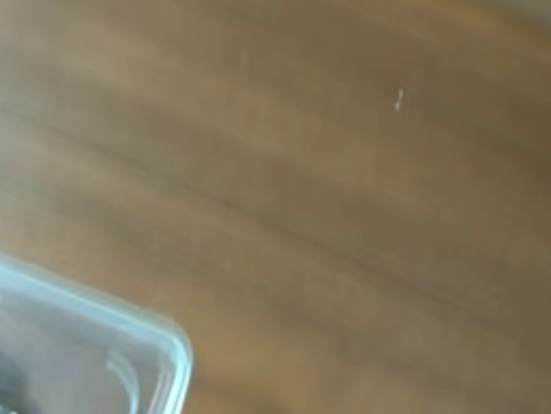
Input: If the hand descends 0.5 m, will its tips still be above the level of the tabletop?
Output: no
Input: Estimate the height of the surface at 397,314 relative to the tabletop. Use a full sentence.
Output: Measured up from the tabletop, the surface at 397,314 is at 0.000 m.
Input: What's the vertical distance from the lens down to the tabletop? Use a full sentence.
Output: The lens's height over the tabletop is 0.434 m.
